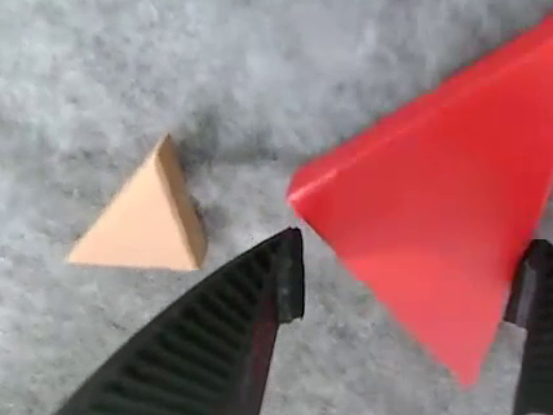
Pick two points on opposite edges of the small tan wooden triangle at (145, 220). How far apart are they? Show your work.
True span ~ 2.5 cm
Edge pixels: (115, 195), (199, 264)
Apparent span = sqrt((199 - 115)**2 + (264 - 195)**2) = 109 px
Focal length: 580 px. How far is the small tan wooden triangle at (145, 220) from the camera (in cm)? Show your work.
Distance from the camera = focal length * true span / apparent span = 580 * 2.5 / 109 = 13.3 cm
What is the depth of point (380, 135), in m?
0.111
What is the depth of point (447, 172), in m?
0.110
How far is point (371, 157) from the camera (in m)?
0.111
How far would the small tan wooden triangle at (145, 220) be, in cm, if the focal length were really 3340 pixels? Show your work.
Distance from the camera = focal length * true span / apparent span = 3340 * 2.5 / 109 = 76.6 cm
